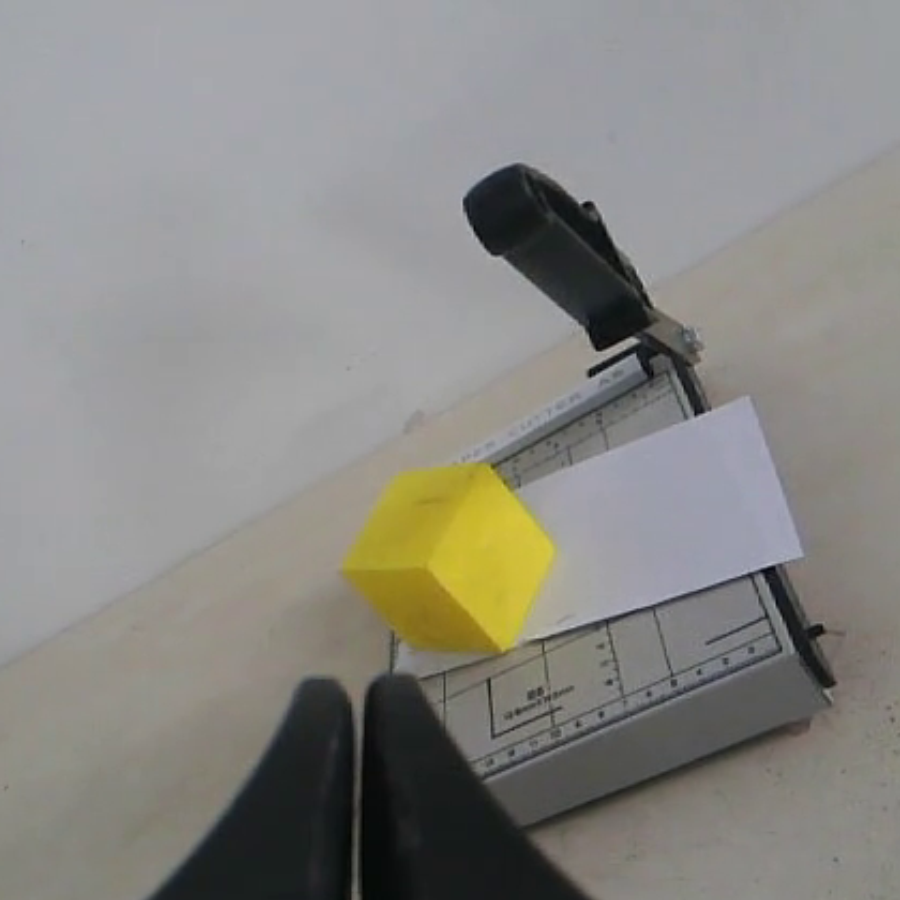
The gripper's maximum opening is 40 mm. Is the cube @ x=453, y=558 too wide to go between the fingers? Return JSON. Answer: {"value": true}
which direction does the paper @ x=676, y=513 need to be dragged to reach the cube @ x=453, y=558, right or left? Return JSON. Answer: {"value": "left"}
